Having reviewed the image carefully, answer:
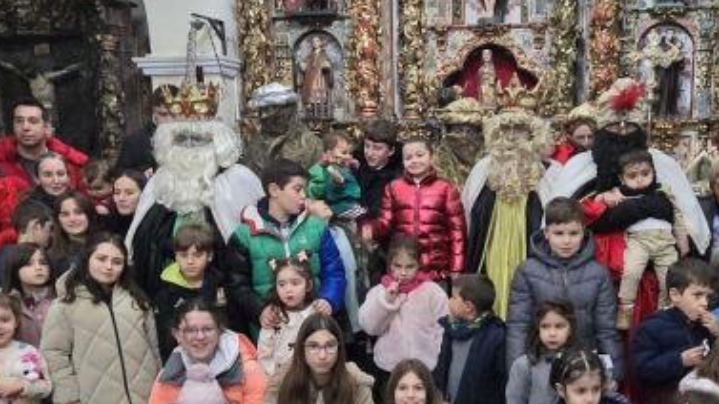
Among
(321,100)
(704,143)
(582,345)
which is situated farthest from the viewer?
(321,100)

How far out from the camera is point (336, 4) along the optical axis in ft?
26.0

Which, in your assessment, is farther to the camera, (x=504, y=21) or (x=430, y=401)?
(x=504, y=21)

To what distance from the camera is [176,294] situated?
346 cm

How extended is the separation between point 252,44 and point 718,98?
15.8 ft

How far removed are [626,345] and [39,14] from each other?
6.74 m

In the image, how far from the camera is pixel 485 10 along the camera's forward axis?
771cm

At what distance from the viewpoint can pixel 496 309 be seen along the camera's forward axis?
3.61m

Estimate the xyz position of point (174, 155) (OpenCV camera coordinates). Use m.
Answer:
(-1.00, -0.25, 4.10)

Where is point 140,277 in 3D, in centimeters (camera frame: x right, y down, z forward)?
(-111, 40, 380)

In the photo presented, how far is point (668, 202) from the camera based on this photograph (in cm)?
325

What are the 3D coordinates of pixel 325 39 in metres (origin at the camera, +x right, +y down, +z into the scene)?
(-0.35, -1.78, 8.04)

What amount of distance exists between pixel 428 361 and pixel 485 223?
885 millimetres

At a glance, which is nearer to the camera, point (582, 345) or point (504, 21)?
point (582, 345)

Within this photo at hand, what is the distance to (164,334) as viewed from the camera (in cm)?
347

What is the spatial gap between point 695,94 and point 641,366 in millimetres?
5109

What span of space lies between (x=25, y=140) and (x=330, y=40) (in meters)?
4.09

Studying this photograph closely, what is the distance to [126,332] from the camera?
325 cm

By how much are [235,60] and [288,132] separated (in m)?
3.34

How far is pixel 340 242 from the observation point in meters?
3.81

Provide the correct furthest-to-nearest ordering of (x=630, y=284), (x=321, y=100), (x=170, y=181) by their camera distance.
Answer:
(x=321, y=100) > (x=170, y=181) > (x=630, y=284)

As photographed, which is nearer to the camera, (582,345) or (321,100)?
(582,345)

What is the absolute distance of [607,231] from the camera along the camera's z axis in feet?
10.8
